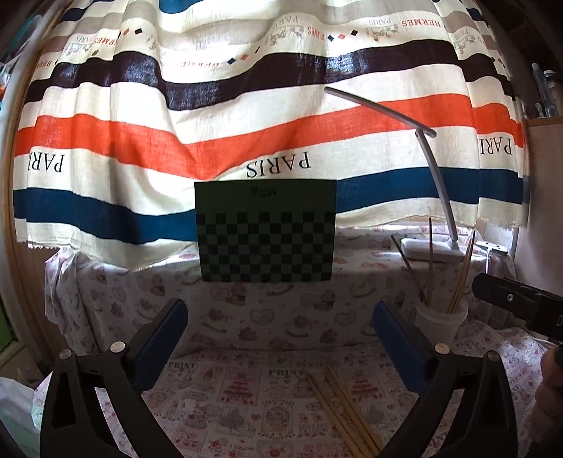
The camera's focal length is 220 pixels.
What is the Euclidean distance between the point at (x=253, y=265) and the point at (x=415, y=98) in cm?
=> 42.8
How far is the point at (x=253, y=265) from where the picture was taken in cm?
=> 27.5
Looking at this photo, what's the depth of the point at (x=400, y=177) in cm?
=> 39.1
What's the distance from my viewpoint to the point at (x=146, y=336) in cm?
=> 6.9
